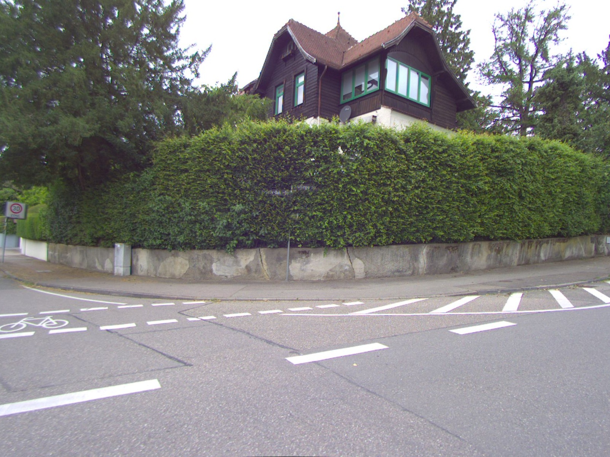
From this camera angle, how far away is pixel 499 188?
45.1 ft

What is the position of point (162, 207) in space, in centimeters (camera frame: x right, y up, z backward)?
(-487, 68, -1264)

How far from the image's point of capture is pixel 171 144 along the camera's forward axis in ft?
42.4

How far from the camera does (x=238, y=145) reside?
39.1 feet

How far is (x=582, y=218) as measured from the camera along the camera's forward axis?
58.2 feet

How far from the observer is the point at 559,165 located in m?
15.7

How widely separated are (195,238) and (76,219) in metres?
7.76

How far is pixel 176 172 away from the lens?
12459 millimetres

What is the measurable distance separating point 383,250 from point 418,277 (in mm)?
1343

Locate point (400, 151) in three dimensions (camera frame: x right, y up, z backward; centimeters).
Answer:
(301, 235, -1204)

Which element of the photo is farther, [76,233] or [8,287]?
[76,233]

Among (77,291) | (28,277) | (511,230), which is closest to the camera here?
(77,291)

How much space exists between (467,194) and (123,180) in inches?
491

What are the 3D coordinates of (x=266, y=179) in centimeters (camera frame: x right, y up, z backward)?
(-122, 149, -1176)

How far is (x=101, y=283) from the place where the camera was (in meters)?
11.2

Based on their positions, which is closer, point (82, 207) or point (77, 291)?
point (77, 291)

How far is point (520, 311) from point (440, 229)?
18.2 ft

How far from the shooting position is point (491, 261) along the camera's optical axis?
14.7 meters

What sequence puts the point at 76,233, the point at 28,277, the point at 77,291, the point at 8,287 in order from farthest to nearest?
1. the point at 76,233
2. the point at 28,277
3. the point at 8,287
4. the point at 77,291

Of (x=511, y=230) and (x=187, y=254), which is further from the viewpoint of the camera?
(x=511, y=230)

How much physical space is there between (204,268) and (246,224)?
2274mm

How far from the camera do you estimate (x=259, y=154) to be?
38.4 feet

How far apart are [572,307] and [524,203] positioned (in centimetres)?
779
